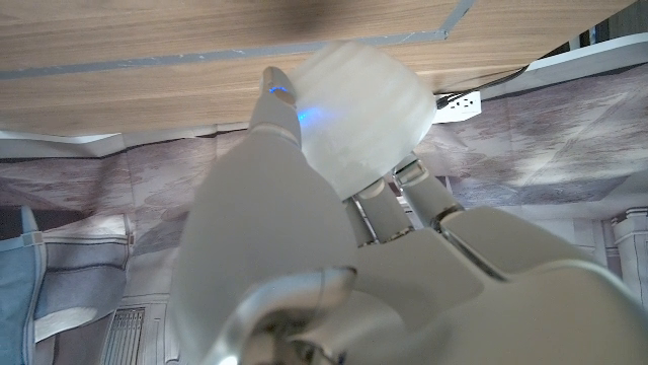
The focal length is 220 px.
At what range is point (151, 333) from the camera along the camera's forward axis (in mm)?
456

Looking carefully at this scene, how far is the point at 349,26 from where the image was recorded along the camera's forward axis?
0.853 ft

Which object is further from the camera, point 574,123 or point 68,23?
point 574,123

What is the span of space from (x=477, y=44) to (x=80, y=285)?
2.952ft

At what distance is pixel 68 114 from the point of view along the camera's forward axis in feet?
1.361

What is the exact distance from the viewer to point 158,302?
47.0cm

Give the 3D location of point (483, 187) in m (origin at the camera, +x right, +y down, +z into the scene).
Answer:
(0.380, -0.015, 0.538)

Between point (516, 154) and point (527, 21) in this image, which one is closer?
point (527, 21)

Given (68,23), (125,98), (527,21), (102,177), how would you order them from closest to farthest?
(68,23) < (527,21) < (125,98) < (102,177)

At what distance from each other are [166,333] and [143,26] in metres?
0.486

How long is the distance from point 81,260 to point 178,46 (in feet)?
1.806

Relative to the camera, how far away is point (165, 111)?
17.46 inches

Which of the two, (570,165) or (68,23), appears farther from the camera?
(570,165)

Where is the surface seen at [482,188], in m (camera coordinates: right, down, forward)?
(0.378, -0.013, 0.538)

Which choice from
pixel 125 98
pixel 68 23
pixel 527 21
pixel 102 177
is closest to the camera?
pixel 68 23

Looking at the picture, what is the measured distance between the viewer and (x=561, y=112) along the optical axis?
0.492 meters

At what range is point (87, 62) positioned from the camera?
0.278 meters

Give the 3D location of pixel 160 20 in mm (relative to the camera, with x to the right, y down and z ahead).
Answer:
(-166, -160, 225)

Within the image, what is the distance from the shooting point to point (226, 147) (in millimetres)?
532

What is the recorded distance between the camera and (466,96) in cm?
48.4

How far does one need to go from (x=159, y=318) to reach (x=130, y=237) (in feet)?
0.696

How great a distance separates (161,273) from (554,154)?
89.5 centimetres

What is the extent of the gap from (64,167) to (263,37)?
23.28 inches
